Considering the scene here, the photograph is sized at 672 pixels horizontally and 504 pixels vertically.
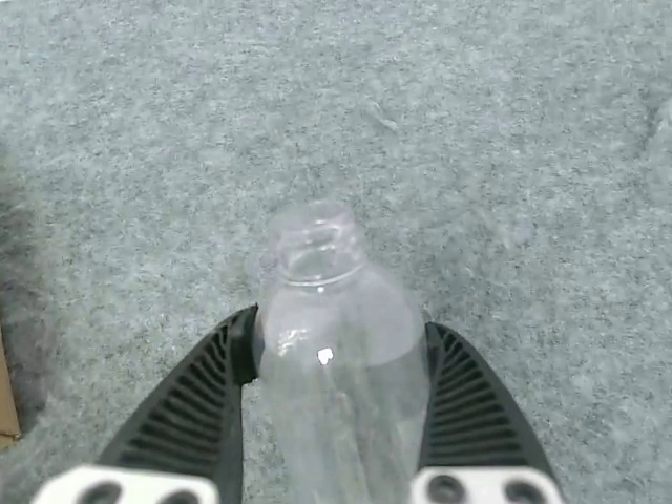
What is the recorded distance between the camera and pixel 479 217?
237mm

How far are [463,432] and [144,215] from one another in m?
0.209

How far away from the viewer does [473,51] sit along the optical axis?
0.284m

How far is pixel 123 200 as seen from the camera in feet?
0.834

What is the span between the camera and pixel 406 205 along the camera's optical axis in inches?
9.57

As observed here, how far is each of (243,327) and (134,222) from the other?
0.150 m

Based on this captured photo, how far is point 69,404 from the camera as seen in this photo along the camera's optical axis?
0.693 feet

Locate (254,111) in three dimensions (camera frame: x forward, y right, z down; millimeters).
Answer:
(275, -45, -82)

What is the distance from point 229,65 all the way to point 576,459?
0.274 metres

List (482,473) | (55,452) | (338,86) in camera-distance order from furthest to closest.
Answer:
(338,86), (55,452), (482,473)

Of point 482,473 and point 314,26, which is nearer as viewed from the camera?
point 482,473

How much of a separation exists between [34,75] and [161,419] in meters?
0.296

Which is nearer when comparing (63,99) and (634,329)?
(634,329)

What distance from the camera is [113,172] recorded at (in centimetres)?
26.2

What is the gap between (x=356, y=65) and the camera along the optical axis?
285mm

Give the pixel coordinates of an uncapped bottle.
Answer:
[326,273]

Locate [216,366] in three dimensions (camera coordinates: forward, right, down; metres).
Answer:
(0.111, -0.027, 0.027)

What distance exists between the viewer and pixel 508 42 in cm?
28.6
